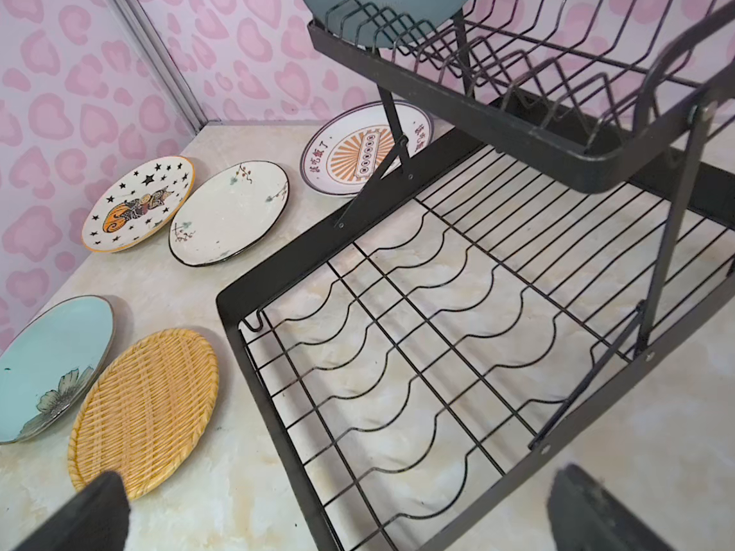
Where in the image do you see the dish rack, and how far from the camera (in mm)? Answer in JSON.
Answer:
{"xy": [307, 251], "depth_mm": 476}

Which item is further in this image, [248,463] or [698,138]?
[248,463]

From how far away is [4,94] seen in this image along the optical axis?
615 millimetres

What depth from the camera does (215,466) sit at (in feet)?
1.35

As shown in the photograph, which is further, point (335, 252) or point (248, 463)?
point (335, 252)

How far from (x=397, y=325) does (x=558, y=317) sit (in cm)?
13.9

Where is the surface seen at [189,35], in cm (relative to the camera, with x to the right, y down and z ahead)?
(-32.7, -41.3, 74.4)

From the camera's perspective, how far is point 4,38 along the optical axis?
601mm

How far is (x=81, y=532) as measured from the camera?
80mm

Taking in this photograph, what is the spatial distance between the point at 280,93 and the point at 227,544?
0.65m

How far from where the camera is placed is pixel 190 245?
61.1cm

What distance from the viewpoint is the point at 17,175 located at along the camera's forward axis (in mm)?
652

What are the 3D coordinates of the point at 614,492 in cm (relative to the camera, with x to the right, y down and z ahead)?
(16.9, 13.9, 32.2)

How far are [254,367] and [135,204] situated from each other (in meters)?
0.46

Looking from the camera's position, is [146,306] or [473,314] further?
[146,306]

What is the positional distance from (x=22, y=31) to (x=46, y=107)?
10.8 centimetres

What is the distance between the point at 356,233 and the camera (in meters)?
0.50

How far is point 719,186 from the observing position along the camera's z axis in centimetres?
37.3
